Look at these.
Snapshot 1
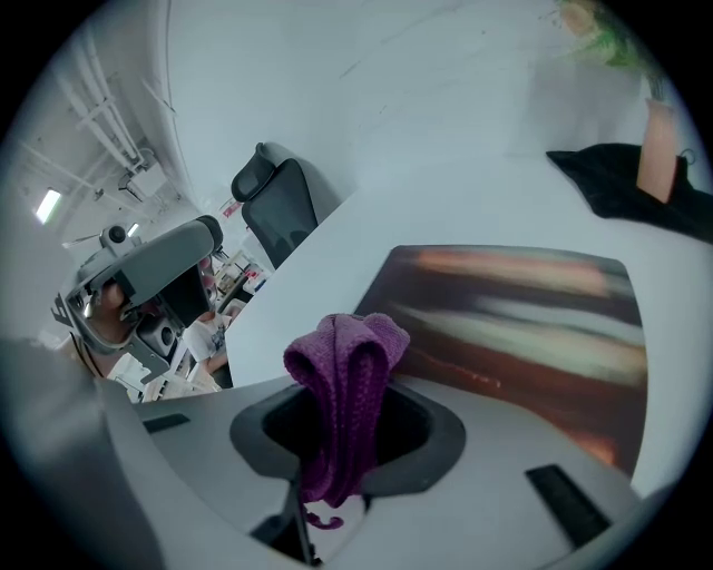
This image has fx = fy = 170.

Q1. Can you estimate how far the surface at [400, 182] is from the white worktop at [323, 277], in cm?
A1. About 32.7 cm.

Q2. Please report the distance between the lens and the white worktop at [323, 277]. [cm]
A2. Depth: 26.0 cm.

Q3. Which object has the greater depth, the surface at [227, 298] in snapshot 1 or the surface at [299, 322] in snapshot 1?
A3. The surface at [227, 298] in snapshot 1 is further.

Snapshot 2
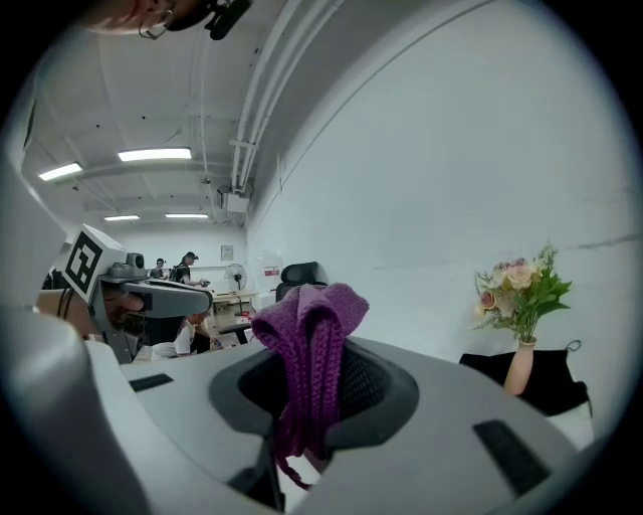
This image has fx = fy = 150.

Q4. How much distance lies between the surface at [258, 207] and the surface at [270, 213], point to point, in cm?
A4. It's about 86.9 cm.

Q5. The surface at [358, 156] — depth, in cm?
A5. Maybe 70.5 cm.

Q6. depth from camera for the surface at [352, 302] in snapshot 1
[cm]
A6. Depth: 18.8 cm.

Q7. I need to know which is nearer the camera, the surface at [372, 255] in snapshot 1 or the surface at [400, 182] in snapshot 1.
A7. It looks like the surface at [372, 255] in snapshot 1 is nearer.

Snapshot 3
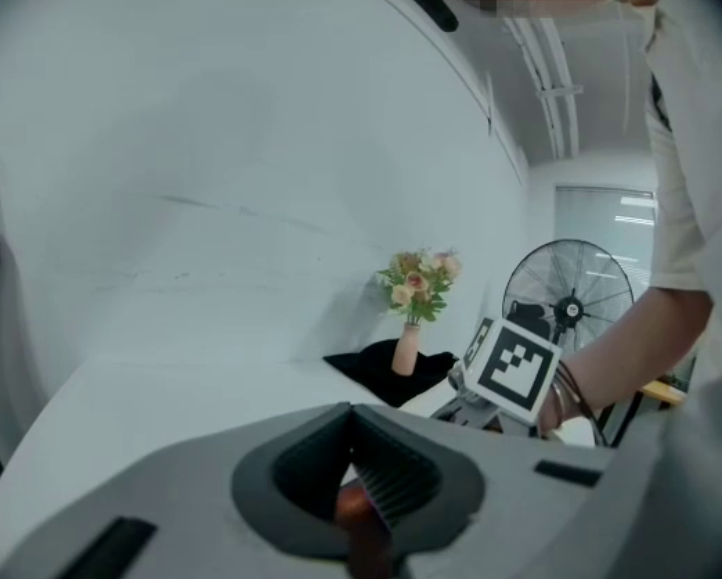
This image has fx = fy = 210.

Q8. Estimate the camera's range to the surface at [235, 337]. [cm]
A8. About 37.4 cm.

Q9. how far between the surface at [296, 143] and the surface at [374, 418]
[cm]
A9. It's about 50.0 cm.

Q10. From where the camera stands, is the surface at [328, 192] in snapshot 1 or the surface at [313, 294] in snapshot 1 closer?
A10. It looks like the surface at [313, 294] in snapshot 1 is nearer.

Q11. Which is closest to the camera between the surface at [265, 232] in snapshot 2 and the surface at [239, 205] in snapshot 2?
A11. The surface at [265, 232] in snapshot 2, by the look of it.

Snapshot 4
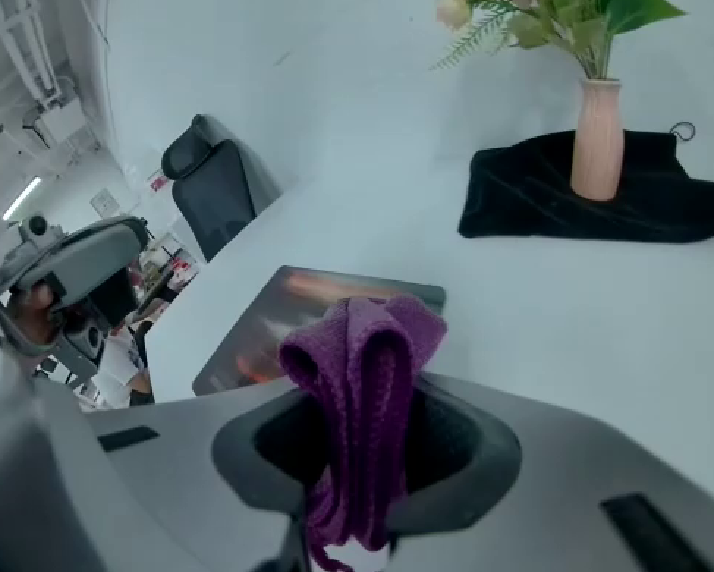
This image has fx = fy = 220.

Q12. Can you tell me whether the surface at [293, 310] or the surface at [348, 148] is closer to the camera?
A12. the surface at [293, 310]

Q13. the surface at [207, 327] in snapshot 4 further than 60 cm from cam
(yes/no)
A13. no

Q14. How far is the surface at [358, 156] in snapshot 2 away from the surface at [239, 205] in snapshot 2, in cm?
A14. Approximately 328.3 cm.

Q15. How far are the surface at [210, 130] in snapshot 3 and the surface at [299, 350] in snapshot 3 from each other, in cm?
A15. 49.3 cm or so.

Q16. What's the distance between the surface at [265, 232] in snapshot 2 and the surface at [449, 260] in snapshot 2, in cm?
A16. That's roughly 241.5 cm.

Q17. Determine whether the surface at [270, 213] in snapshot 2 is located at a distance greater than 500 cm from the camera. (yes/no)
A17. no

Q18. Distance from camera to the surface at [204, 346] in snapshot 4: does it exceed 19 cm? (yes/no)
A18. yes

